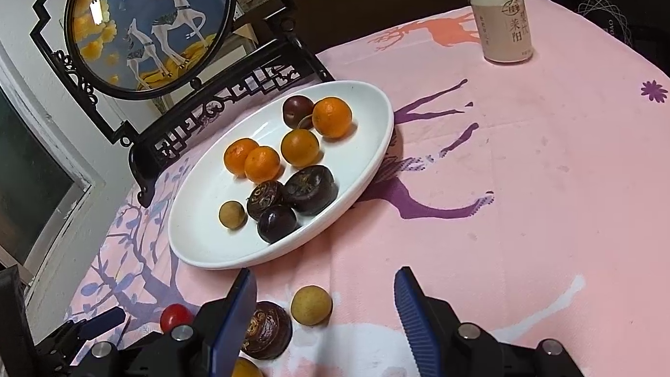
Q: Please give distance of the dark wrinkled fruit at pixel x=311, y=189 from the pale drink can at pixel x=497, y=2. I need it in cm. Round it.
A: 27
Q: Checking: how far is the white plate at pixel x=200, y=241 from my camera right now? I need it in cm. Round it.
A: 28
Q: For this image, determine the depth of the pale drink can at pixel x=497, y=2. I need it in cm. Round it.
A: 22
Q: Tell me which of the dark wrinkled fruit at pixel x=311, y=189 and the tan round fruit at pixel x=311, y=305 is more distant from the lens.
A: dark wrinkled fruit
